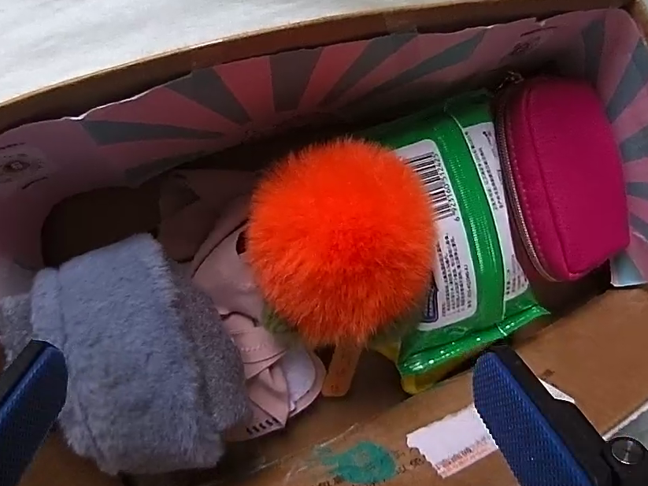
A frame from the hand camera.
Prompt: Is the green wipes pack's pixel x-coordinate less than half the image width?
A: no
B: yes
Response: A

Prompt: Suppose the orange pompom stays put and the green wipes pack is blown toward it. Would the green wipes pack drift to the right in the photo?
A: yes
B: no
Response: B

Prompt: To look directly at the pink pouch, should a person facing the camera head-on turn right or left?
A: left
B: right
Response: A

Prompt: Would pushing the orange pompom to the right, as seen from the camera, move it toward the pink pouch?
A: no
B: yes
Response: B

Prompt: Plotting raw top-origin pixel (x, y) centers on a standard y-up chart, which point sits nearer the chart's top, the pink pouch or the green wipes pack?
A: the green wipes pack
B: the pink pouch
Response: A

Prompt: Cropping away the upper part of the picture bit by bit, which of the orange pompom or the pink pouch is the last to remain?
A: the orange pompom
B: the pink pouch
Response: A

